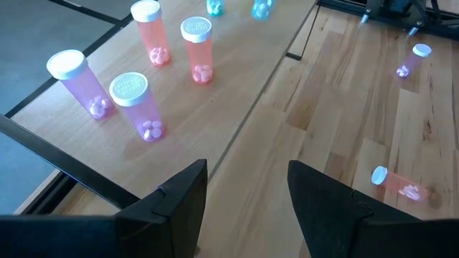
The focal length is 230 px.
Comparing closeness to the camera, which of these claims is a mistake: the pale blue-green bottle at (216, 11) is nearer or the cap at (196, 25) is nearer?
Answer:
The pale blue-green bottle is nearer
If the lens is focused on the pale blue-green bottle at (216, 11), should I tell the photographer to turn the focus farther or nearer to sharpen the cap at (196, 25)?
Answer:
Nearer
